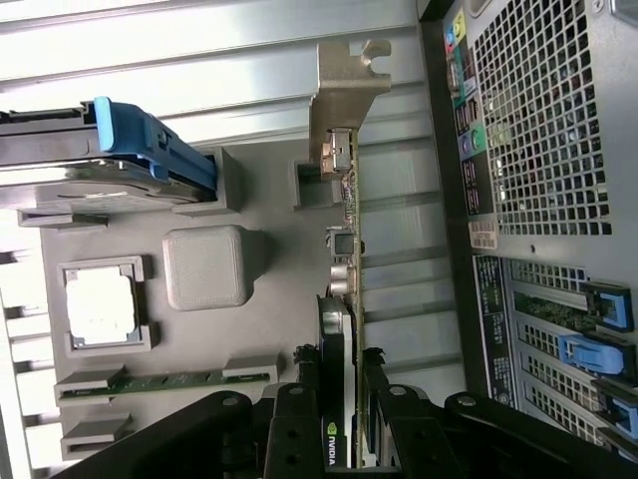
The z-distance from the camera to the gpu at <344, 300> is 15.8 cm.
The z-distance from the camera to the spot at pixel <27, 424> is 28.7 cm.
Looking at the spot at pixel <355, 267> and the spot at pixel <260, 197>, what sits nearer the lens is the spot at pixel <355, 267>.
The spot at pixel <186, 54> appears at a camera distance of 27.6 cm.
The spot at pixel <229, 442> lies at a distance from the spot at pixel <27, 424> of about 28.2 cm.
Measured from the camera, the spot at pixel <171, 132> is 16.2 cm away.
